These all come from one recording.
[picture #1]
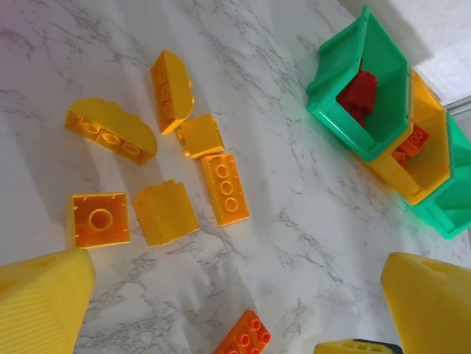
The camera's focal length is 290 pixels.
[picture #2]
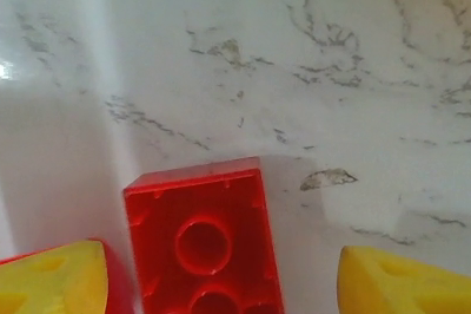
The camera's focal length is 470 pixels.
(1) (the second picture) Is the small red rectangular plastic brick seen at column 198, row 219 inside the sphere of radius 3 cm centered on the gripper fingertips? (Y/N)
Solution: Y
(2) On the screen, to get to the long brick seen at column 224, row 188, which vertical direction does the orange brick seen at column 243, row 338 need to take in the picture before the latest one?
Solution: up
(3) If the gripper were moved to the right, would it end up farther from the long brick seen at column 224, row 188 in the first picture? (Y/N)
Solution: Y
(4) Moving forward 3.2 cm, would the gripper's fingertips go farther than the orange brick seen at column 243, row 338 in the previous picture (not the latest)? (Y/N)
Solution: N
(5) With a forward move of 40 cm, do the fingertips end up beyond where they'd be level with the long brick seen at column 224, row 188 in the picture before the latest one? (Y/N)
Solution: Y
